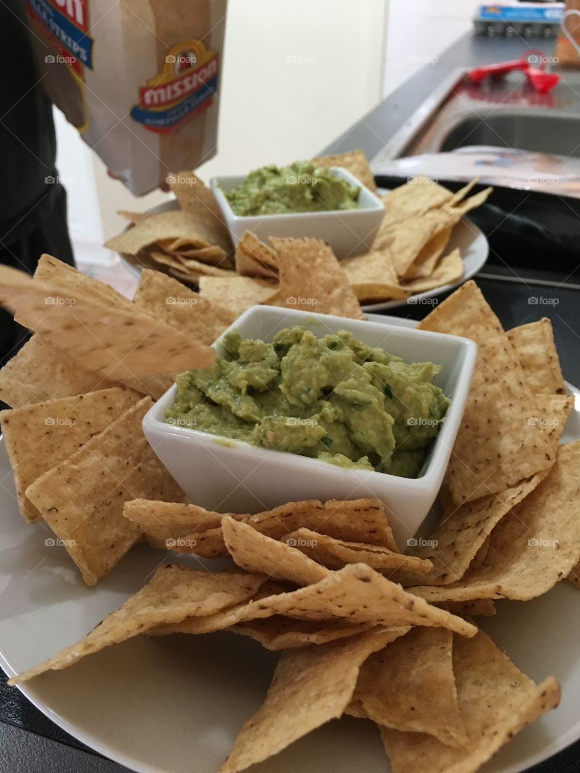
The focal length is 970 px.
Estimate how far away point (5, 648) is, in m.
0.34
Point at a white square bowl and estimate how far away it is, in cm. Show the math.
Position in the image: (306, 475)
Edge pixels: (168, 468), (466, 397)
Size in the image = √((466 - 168)² + (468 - 397)²) = 306 px
Actual size ≈ 11.9 cm
Distance = focal length × actual size / size in the image = 970 × 11.9 / 306 = 37.7 cm
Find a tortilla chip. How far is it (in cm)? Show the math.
Position in the image: (335, 605)
Edge pixels: (154, 631), (474, 626)
Size in the image = √((474 - 154)² + (631 - 626)²) = 320 px
Actual size ≈ 10.7 cm
Distance = focal length × actual size / size in the image = 970 × 10.7 / 320 = 32.4 cm
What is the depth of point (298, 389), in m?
0.38
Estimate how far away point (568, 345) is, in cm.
51.3
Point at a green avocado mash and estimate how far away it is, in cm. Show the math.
Position in the image: (317, 401)
Edge pixels: (178, 383), (442, 417)
Size in the image = √((442 - 178)² + (417 - 383)²) = 266 px
Actual size ≈ 10.5 cm
Distance = focal length × actual size / size in the image = 970 × 10.5 / 266 = 38.3 cm
